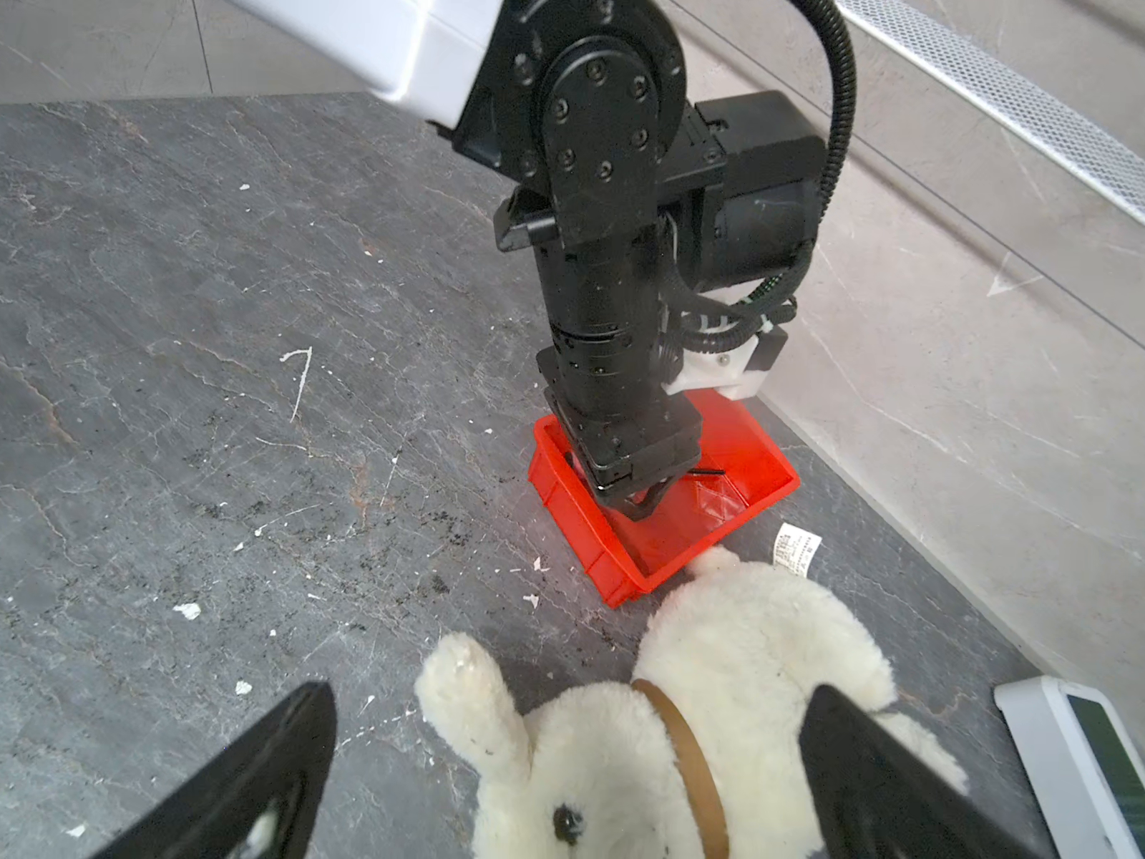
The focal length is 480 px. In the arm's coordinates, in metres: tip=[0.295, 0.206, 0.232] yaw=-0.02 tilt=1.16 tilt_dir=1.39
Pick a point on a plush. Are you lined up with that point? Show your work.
Plush: at (750, 636)
Going straight down, the gripper lands at: (432, 782)
Offset right in the image: about 0.147 m
Offset up in the image: about 0.056 m
Image right, in the arm's axes = (cos(yaw), sin(yaw)) = (cos(-0.02), sin(-0.02)) = (1.000, -0.020)
Image up, in the arm's axes = (-sin(yaw), cos(yaw)) = (0.020, 1.000)
Move = offset right * image right + offset up * image up = 0.147 * (1.000, -0.020) + 0.056 * (0.020, 1.000) = (0.148, 0.053) m
Target = tip + move = (0.295, 0.206) + (0.148, 0.053) = (0.443, 0.259) m
Length of the move = sqrt(0.148^2 + 0.053^2) = 0.157 m
Lined up (within 0.02 m)? 0.157 >= 0.02, so no
